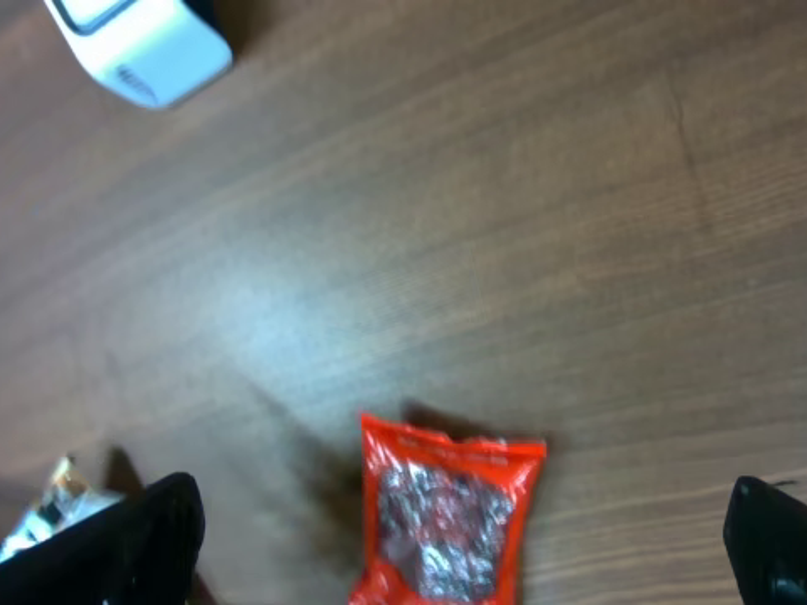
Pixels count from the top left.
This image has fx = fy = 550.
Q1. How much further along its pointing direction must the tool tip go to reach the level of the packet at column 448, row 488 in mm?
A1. 169 millimeters.

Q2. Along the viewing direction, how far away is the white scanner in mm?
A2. 357 millimeters.

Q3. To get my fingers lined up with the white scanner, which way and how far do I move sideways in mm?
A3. Left by 210 millimeters.

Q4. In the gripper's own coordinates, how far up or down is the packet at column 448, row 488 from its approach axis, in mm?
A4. Down by 157 millimeters.

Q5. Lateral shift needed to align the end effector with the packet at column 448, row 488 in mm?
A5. Left by 10 millimeters.

